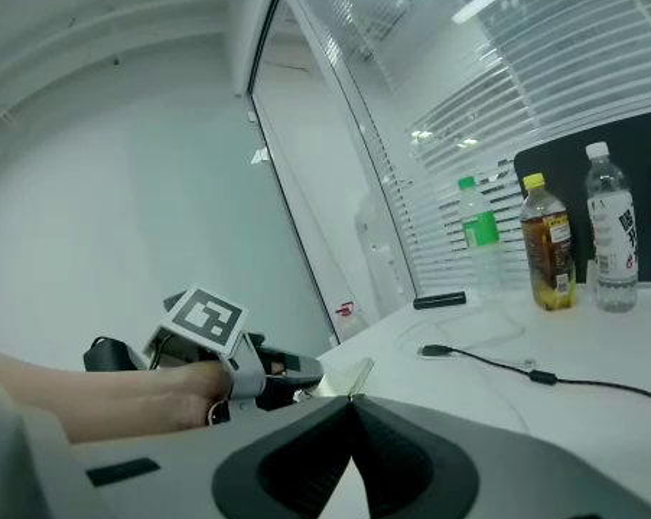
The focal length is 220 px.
Question: does the surface at (228, 362) sit further than 0.3 meters away from the lens
Write 1 for yes and 0 for no.
Answer: 0

Question: Determine the additional camera distance of the surface at (312, 195) over the surface at (215, 405). Give it in metres.
Answer: 1.8 meters

Question: How far does the surface at (247, 185) lie from the point of view of this shot in metres?
Answer: 1.4 meters

